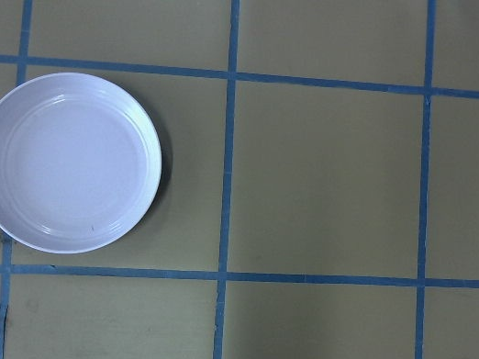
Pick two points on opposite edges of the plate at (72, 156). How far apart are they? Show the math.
Real size ≈ 19.7 cm
Edges: (72, 72), (72, 252)
Apparent size = 252 − 72 = 180 px
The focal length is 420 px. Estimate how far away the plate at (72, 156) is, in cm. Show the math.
Distance = focal length × real size / apparent size = 420 × 19.7 / 180 = 46.0 cm
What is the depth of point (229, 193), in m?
0.498
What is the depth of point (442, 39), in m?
0.531
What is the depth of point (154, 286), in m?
0.484
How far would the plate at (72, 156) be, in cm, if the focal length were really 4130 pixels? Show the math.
Distance = focal length × real size / apparent size = 4130 × 19.7 / 180 = 452.0 cm
